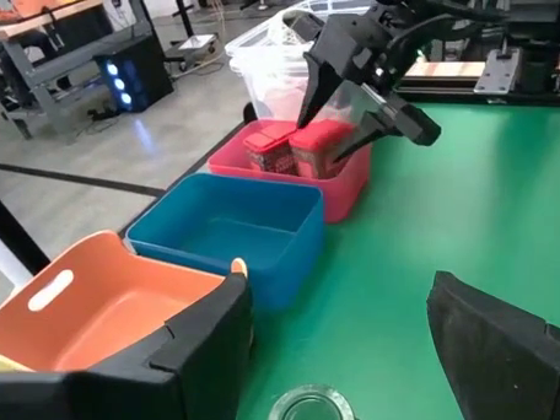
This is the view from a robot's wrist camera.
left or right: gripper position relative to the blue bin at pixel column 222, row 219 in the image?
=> Right.
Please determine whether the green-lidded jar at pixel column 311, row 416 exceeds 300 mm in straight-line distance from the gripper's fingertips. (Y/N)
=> N.
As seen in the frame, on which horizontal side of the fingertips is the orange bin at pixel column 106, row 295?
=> Left.
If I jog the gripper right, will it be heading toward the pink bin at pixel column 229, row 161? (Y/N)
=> N.
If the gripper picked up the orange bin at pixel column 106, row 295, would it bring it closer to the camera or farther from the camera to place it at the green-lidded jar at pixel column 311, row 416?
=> Closer.
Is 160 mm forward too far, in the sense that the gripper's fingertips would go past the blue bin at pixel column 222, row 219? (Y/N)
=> N.
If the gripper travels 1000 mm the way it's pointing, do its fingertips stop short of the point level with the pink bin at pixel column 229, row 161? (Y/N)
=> N.
